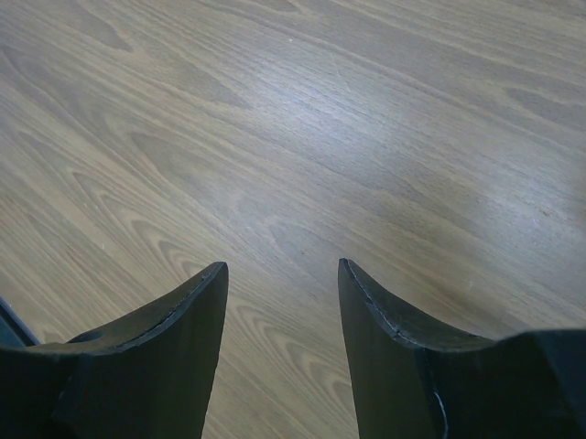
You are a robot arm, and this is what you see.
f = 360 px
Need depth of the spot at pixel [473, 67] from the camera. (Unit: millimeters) I'd say 203 mm.
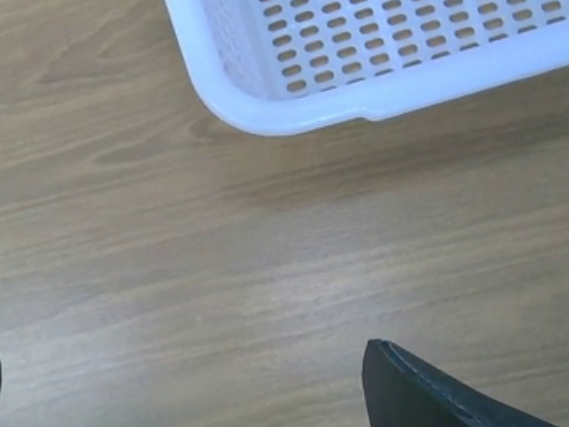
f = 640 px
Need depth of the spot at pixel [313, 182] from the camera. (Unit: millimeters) I'd say 360 mm.
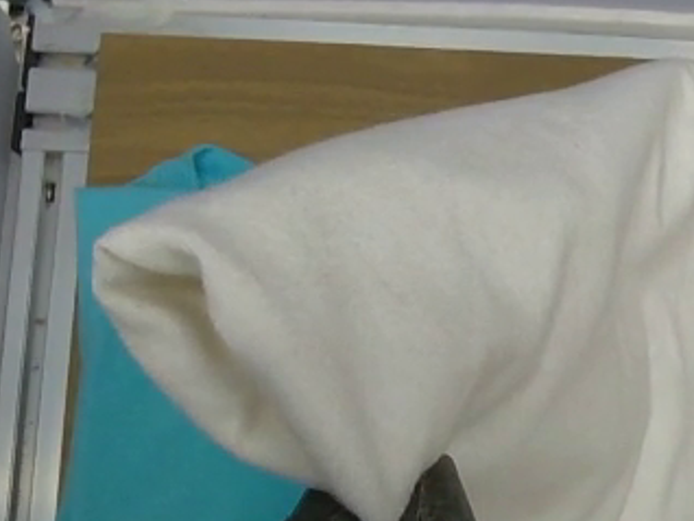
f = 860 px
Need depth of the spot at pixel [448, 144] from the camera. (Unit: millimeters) I'd say 152 mm.
